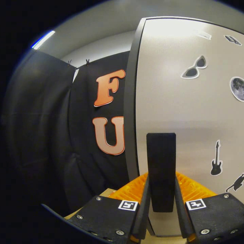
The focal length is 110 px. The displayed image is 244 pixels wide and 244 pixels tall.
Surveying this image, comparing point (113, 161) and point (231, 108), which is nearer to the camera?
point (231, 108)

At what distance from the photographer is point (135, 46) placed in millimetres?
200

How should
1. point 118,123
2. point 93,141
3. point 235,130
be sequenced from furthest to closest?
1. point 93,141
2. point 118,123
3. point 235,130

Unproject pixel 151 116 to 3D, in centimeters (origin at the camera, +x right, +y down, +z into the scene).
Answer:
(4.7, -1.0, 17.3)

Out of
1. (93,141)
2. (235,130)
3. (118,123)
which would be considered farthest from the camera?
(93,141)

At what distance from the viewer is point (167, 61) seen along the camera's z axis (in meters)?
0.164

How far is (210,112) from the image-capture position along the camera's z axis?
128 mm

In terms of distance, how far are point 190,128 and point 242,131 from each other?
0.309 feet

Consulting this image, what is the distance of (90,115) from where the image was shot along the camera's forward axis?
2.724ft

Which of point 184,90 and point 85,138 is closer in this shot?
point 184,90

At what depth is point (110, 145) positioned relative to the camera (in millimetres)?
730

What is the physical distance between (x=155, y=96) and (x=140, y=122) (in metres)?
0.056

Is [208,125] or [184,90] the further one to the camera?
[184,90]

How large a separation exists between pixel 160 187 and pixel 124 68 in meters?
0.856

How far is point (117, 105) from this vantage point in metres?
0.726

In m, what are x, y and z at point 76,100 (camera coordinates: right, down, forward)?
(-0.406, -0.206, 0.894)

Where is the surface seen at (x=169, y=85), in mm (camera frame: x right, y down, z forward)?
(74, -71, 162)

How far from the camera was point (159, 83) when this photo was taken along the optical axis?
0.559ft

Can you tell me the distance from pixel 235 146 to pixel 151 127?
0.488 ft

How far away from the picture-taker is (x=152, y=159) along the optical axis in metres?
0.104

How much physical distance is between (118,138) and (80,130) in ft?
1.173

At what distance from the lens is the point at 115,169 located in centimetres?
72.7

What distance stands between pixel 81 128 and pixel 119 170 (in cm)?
45.6
